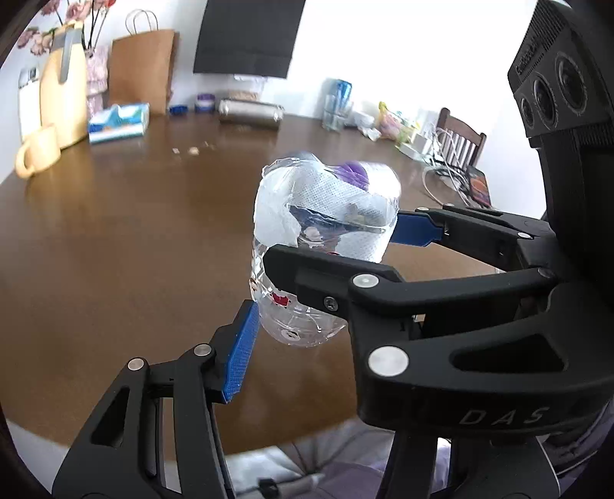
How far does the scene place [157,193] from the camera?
0.783 feet

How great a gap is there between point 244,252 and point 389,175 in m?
0.21

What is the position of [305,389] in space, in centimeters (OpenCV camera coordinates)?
(0.0, 9.4, 13.3)

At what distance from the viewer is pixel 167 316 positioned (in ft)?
0.47

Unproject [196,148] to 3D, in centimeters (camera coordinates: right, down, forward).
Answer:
(-18.7, -16.6, 35.0)

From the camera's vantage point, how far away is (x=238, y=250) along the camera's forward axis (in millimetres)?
209

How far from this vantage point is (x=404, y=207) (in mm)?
370

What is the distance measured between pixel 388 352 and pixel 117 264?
0.21 metres

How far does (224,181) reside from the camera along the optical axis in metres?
0.29

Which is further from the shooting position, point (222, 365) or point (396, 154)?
point (396, 154)

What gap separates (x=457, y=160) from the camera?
3.137 feet

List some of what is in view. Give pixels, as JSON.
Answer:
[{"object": "cup", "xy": [322, 245]}]

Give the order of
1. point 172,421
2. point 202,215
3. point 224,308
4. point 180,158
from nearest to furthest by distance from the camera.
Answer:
point 172,421 < point 224,308 < point 202,215 < point 180,158

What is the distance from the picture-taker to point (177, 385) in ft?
0.17

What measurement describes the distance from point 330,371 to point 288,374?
0.03 meters

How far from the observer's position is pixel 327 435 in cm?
11.2

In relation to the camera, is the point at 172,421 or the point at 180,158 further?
the point at 180,158

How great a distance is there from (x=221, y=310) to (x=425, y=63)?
1082mm
